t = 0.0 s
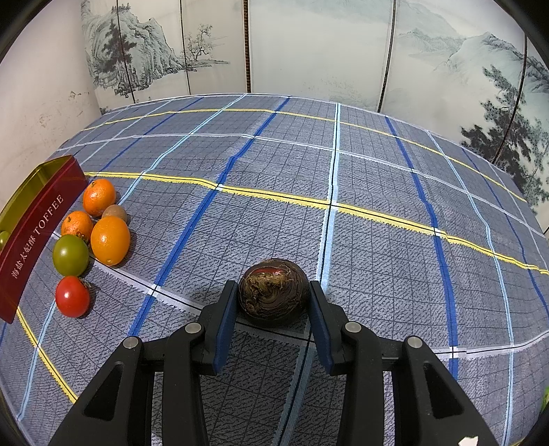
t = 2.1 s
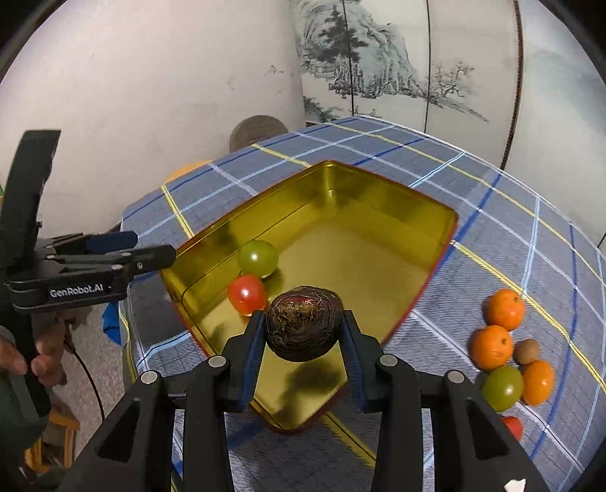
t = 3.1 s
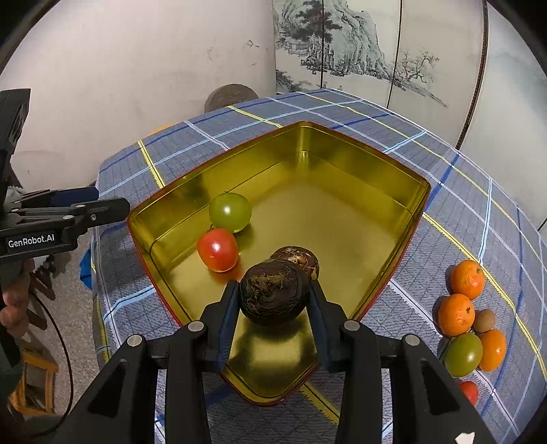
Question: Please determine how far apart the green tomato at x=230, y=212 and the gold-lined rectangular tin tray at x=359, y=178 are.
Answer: 16.3 centimeters

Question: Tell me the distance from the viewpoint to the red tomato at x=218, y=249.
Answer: 15.1 centimeters

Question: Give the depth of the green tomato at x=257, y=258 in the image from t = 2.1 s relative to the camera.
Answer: 19.8 centimeters

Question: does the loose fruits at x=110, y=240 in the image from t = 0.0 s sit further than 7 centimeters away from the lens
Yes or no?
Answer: yes

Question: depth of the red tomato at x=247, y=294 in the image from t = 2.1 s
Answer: 17.8 centimeters

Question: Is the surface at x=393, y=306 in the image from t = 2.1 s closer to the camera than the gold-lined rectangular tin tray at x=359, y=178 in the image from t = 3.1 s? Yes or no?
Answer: yes

